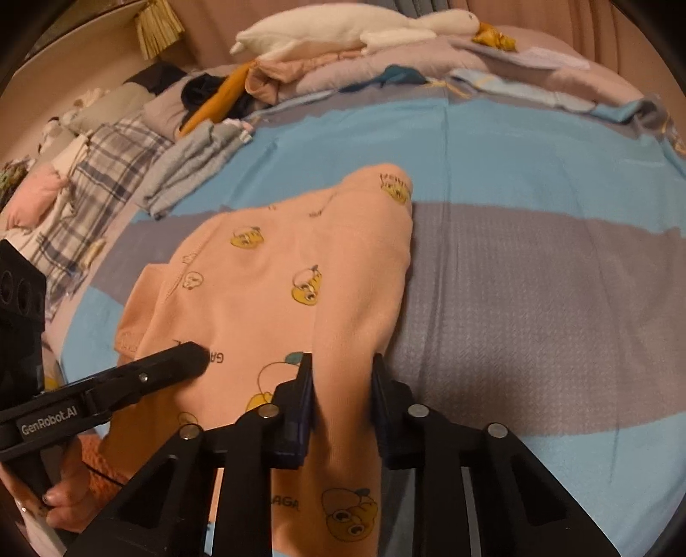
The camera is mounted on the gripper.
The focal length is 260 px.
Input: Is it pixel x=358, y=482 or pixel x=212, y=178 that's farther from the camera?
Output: Pixel x=212, y=178.
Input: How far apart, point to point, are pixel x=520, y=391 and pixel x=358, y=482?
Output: 3.5 in.
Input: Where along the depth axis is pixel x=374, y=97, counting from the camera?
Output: 13.3 in.
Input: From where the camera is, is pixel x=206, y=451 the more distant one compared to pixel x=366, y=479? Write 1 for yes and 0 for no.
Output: 0
